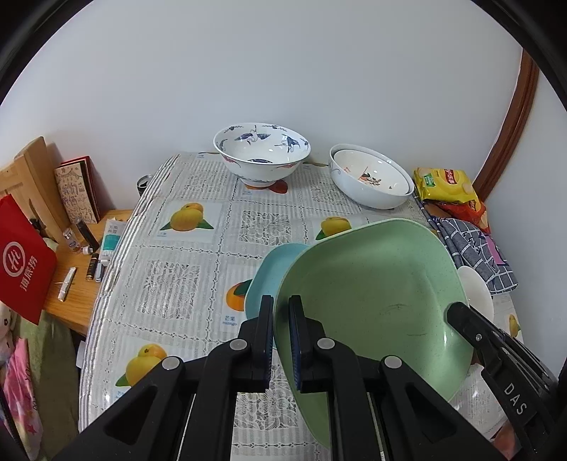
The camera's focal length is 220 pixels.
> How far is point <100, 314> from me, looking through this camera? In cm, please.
20.9 centimeters
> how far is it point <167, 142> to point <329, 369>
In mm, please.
566 millimeters
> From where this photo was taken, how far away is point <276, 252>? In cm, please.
28.0 centimeters
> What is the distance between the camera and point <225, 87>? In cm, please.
36.6 centimeters
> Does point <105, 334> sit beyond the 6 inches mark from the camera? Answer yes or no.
Yes
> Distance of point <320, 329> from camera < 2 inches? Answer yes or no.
No
